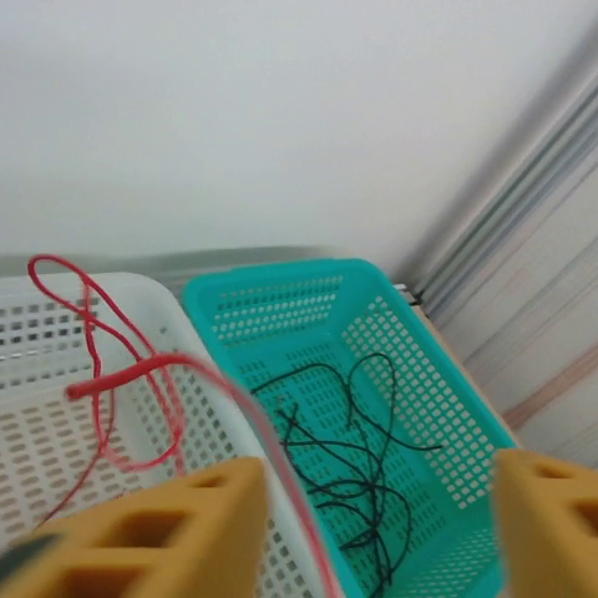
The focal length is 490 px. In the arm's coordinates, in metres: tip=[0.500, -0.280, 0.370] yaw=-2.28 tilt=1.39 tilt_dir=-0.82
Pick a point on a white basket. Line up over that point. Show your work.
White basket: pixel (37, 441)
Going straight down, the gripper lands: below the picture
Error right in the picture ≈ -0.106 m
Error up in the picture ≈ 0.169 m
Picture right, in the arm's axes = (cos(yaw), sin(yaw)) = (cos(-2.28), sin(-2.28)) = (-0.651, -0.759)
Picture up, in the arm's axes = (-sin(yaw), cos(yaw)) = (0.759, -0.651)
Move = error right × picture right + error up × picture up = -0.106 × (-0.651, -0.759) + 0.169 × (0.759, -0.651) = (0.197, -0.030) m
Target = tip + move = (0.500, -0.280) + (0.197, -0.030) = (0.697, -0.310) m
Length of the move = √(0.197² + (-0.030)²) = 0.199 m
Lined up before the move (within 0.02 m)? 0.199 ≥ 0.02, so no
